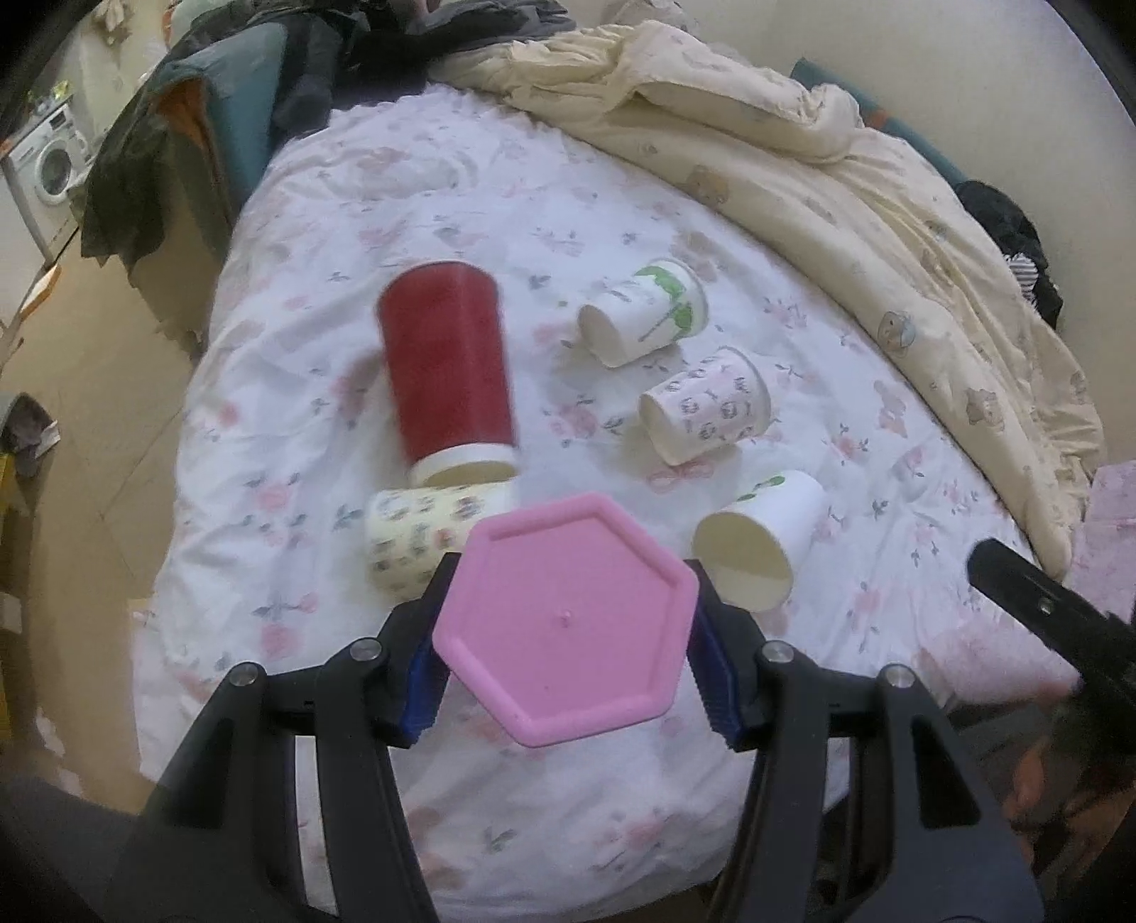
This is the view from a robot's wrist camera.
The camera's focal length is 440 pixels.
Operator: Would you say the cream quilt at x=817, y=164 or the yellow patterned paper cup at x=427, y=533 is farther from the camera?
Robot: the cream quilt
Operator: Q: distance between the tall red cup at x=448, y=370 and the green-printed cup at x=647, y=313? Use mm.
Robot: The distance is about 145mm.
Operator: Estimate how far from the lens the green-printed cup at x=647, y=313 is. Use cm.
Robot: Roughly 28.7cm from the viewpoint.
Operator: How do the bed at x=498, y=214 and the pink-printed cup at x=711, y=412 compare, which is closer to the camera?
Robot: The closer one is the pink-printed cup.
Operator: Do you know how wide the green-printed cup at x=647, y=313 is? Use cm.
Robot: Somewhere near 5.5cm.
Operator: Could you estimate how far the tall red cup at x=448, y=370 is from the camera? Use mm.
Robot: 218mm.
